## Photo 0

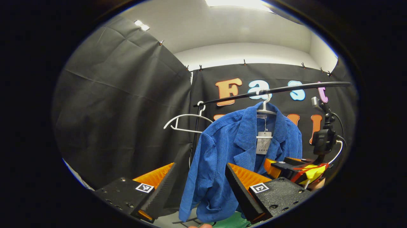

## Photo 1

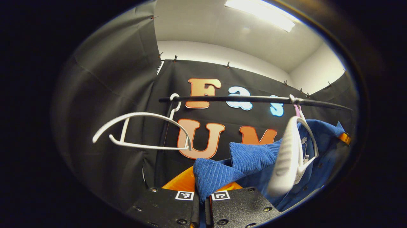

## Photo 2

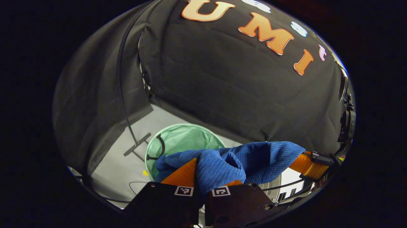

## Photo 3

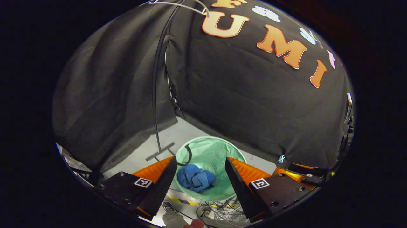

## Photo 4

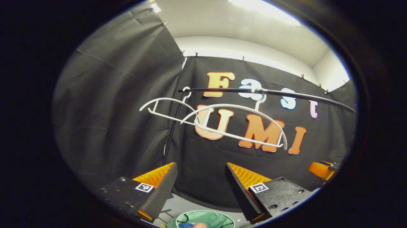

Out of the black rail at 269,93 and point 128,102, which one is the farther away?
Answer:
It would be point 128,102.
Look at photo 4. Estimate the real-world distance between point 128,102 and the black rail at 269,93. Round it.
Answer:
Roughly 30 inches in a straight line.
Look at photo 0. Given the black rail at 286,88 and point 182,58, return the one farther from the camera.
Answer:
Point 182,58 is further away.
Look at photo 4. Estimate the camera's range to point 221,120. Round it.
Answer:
The camera is 33 inches from point 221,120.
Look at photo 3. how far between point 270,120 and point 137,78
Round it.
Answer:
Around 43 inches.
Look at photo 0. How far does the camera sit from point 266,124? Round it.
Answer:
I'd say 12 inches.
